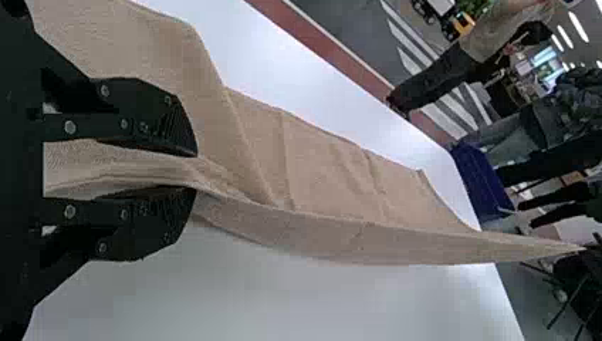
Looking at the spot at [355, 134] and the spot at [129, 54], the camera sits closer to the spot at [129, 54].
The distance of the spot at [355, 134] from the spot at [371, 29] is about 4282mm.
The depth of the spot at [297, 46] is 598mm.
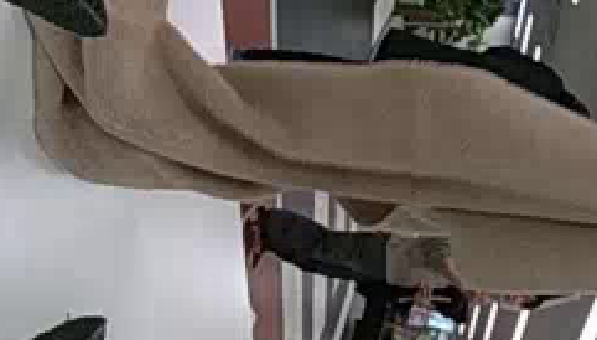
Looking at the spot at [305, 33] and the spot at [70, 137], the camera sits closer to the spot at [70, 137].
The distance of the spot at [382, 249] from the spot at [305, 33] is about 1732mm.
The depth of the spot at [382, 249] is 2911mm.
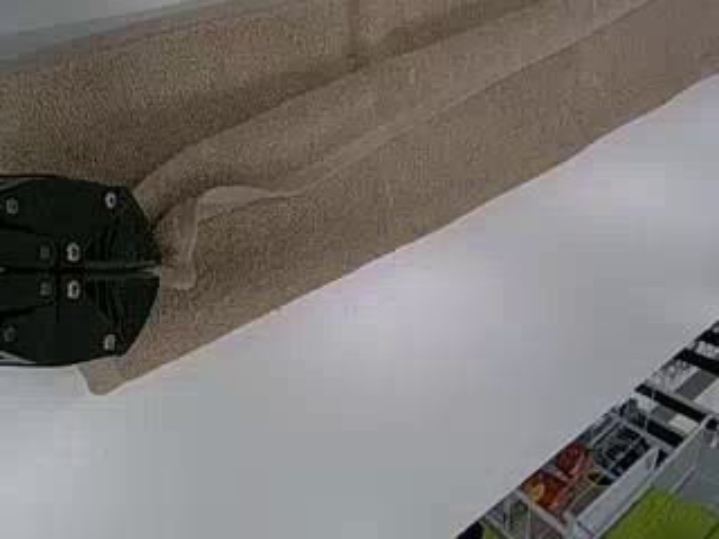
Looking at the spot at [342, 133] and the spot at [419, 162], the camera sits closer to the spot at [342, 133].
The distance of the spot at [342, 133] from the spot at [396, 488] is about 324mm.
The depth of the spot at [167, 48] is 227mm.
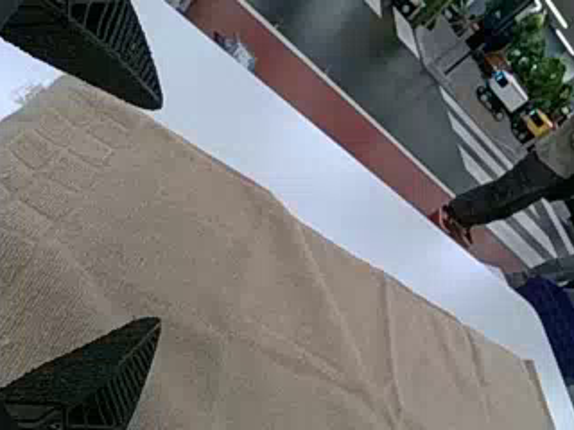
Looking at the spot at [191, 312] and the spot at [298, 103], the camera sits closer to the spot at [191, 312].
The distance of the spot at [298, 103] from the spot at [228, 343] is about 2330mm.
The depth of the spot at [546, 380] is 664mm.
